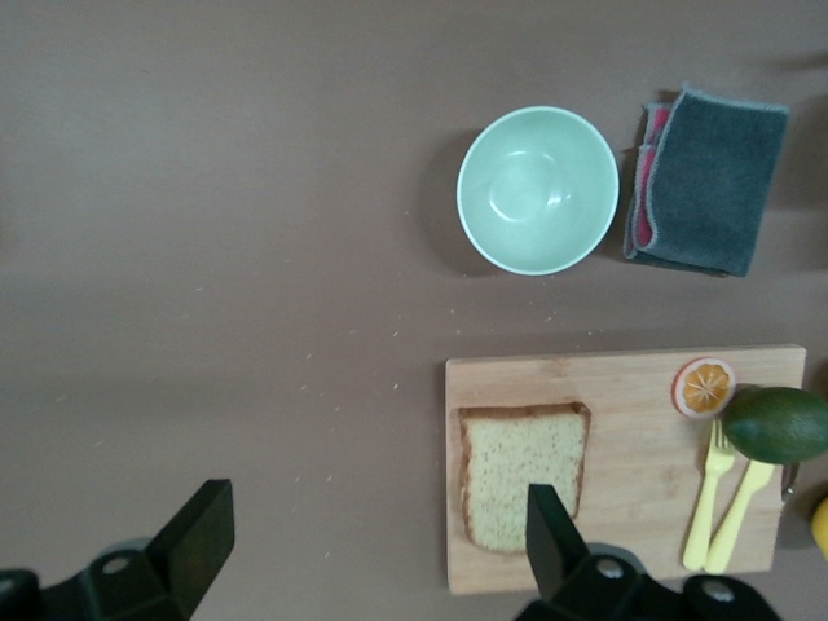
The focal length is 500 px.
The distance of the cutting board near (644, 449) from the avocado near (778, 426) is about 11 cm.
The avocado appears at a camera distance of 40 cm.
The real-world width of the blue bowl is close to 12 cm.
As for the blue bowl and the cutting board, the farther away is the cutting board.
